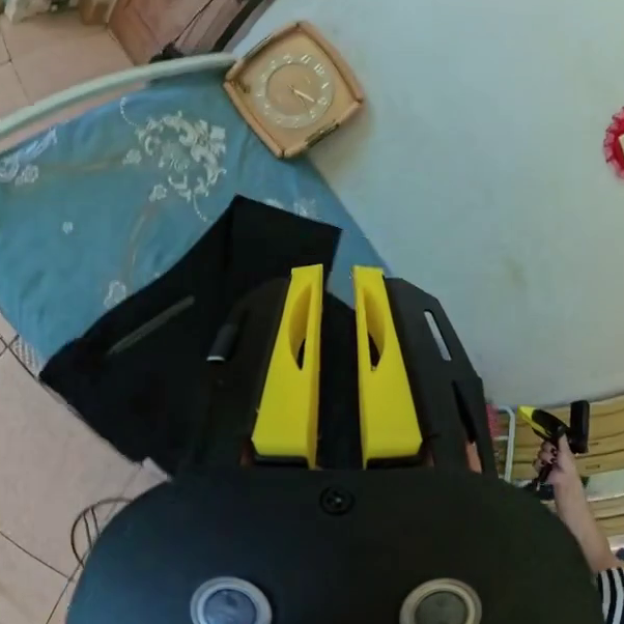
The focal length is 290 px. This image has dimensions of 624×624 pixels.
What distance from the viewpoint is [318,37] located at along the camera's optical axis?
32.84 inches

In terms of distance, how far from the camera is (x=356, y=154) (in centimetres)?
121.9

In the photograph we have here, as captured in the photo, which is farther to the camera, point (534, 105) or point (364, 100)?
point (364, 100)

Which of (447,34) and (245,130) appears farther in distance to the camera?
(245,130)

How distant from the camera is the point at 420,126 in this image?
0.996 meters

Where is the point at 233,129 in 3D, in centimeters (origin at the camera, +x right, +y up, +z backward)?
(-34.5, 75.3, -104.6)

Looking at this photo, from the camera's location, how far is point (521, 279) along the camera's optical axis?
51.02 inches

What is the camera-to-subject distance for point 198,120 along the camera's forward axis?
0.941m

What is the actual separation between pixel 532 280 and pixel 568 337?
0.585m

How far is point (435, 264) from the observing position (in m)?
1.491

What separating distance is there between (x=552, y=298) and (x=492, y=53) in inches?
50.85

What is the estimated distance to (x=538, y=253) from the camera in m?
1.149

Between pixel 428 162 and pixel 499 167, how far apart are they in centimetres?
31.4

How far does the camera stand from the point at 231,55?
3.102 ft

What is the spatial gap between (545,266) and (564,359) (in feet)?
2.882

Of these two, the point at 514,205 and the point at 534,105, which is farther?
the point at 514,205

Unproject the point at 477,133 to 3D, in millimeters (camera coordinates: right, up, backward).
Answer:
(662, 714, -907)

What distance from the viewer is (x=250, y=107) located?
3.506ft

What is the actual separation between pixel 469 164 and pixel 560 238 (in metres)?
0.597

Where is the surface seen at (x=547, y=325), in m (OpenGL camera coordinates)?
(1.441, -0.123, -1.425)

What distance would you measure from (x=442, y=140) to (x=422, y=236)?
0.517 meters
